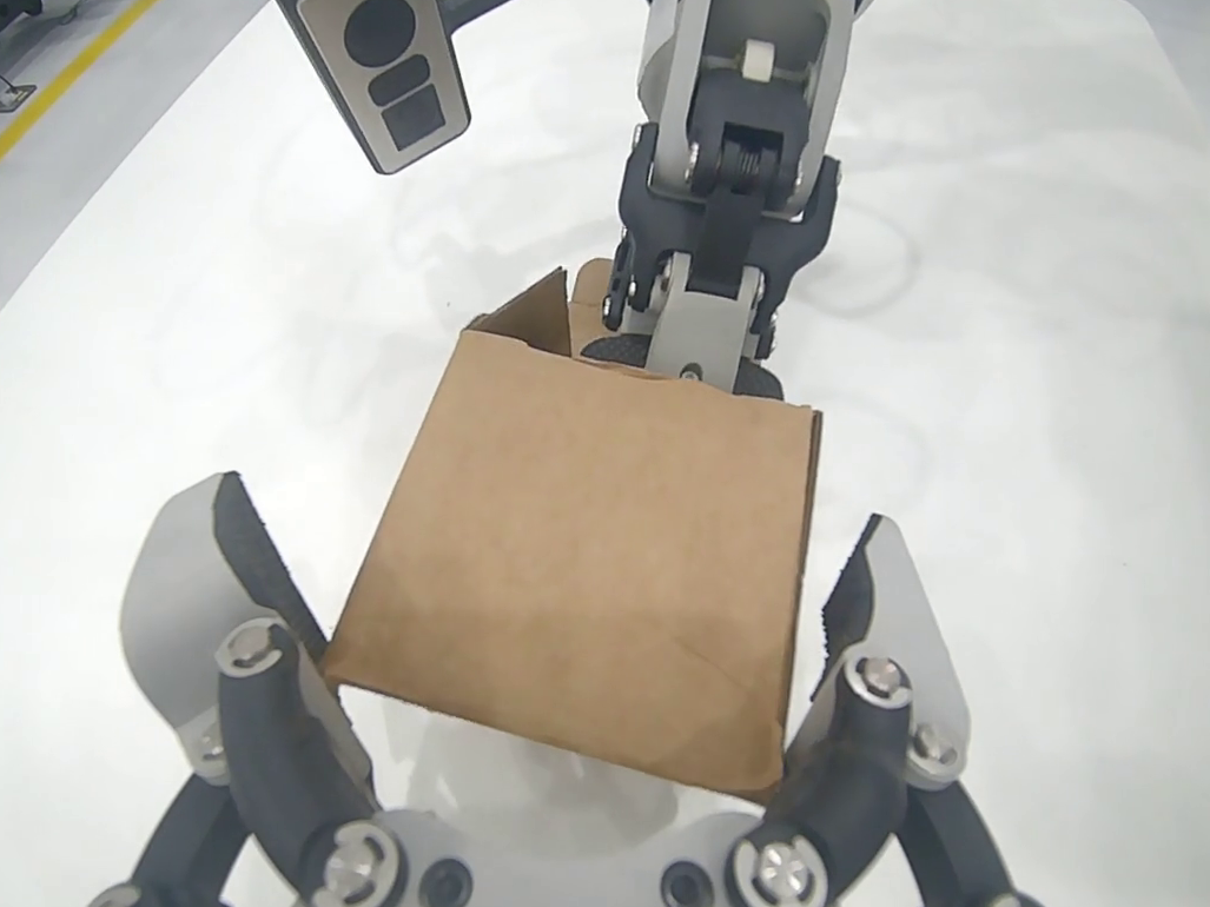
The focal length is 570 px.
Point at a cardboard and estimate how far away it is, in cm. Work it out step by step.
Position in the image: (583, 570)
Endpoints: (408, 456), (802, 570)
Span in the image = √((802 − 408)² + (570 − 456)²) = 410 px
Real span ≈ 8.2 cm
Depth = focal length × real span / span in the image = 570 × 8.2 / 410 = 11.4 cm
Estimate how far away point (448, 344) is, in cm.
22.9
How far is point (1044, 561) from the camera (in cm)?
18.8
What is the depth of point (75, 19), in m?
1.65
